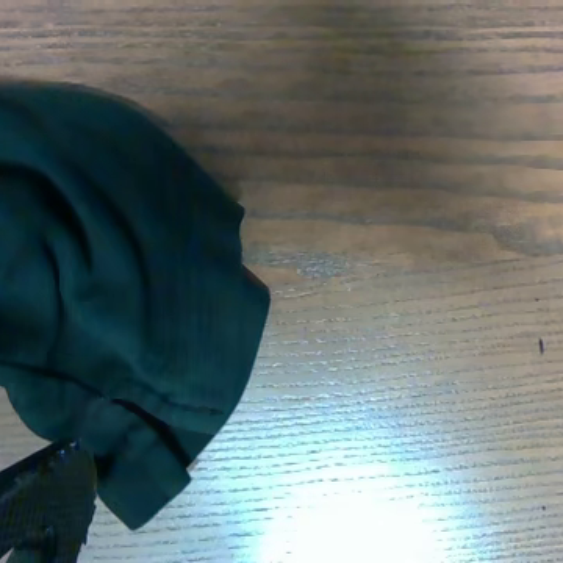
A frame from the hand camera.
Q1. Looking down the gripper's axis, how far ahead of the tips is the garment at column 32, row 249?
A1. 83 mm.

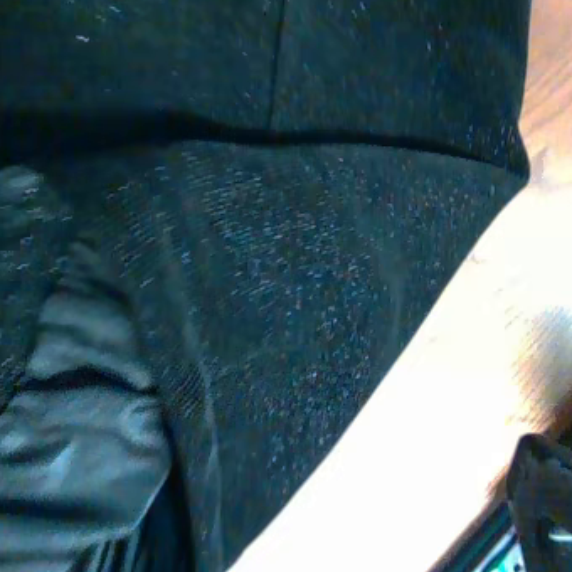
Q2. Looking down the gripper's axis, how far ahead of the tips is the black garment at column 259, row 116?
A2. 244 mm.

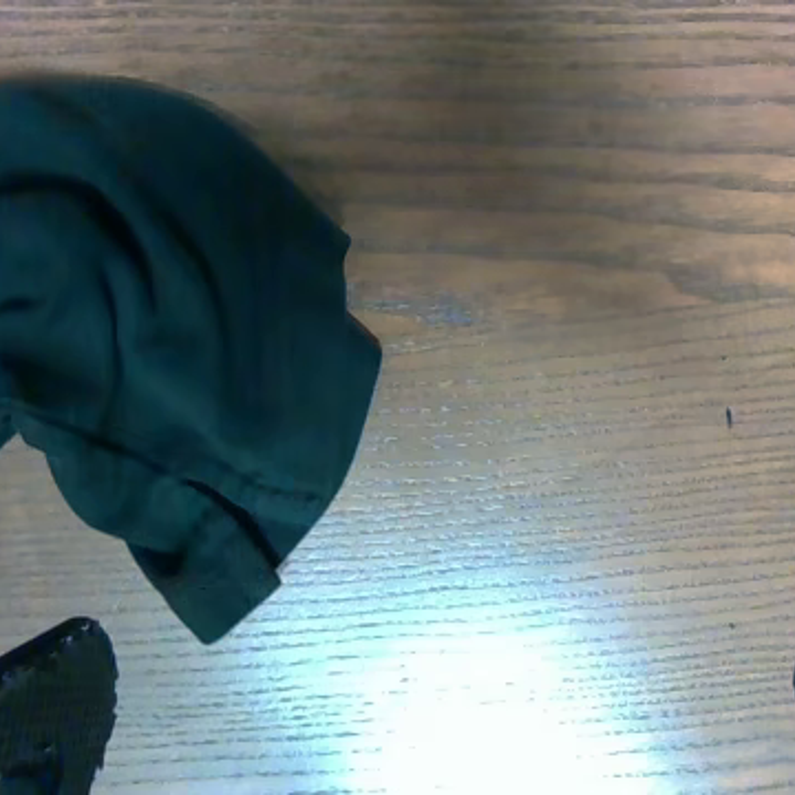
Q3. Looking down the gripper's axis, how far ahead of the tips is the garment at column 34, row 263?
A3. 108 mm.

